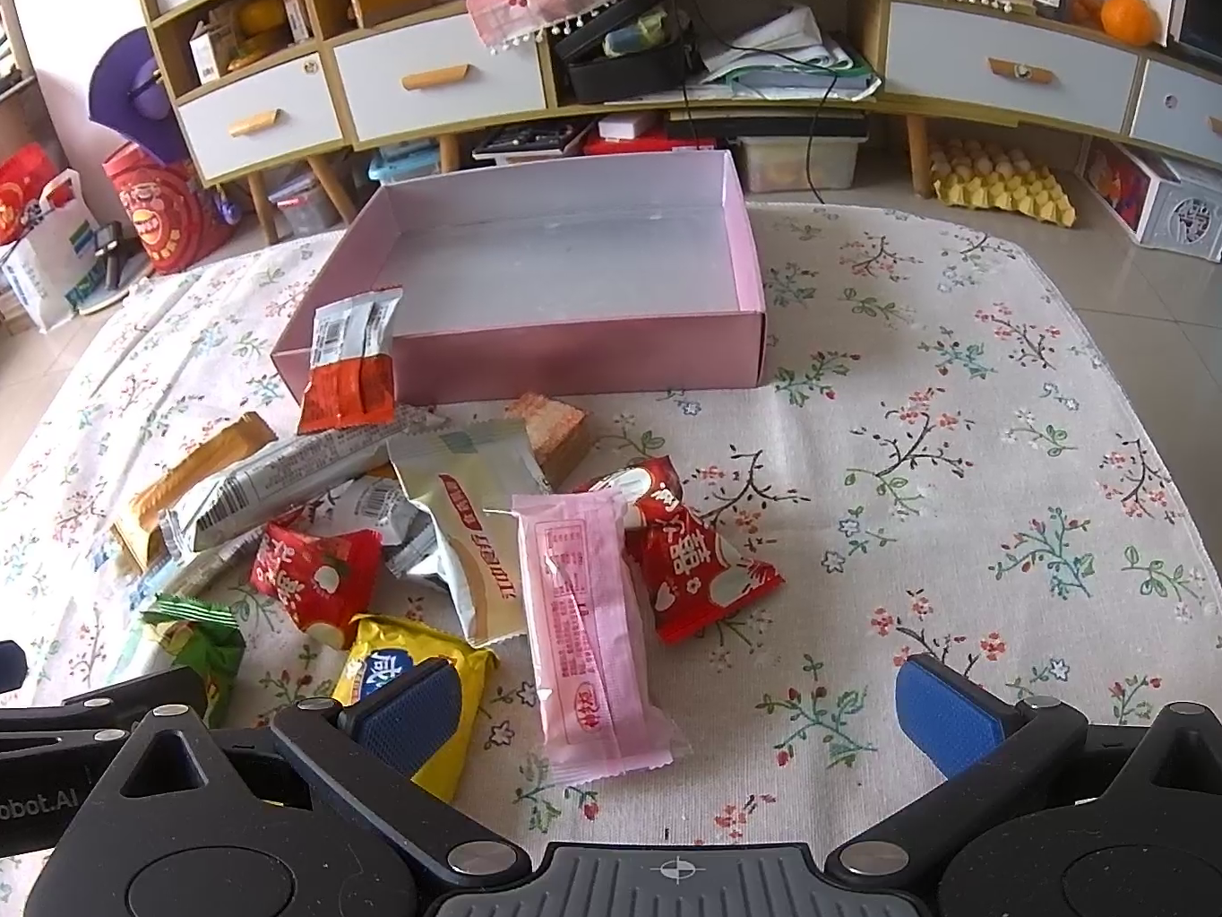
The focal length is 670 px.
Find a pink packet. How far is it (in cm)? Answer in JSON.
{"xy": [601, 722], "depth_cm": 19.8}
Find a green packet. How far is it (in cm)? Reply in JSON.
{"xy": [198, 633], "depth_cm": 20.3}
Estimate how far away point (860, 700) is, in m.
0.220
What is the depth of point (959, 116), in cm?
90.6
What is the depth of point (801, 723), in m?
0.216
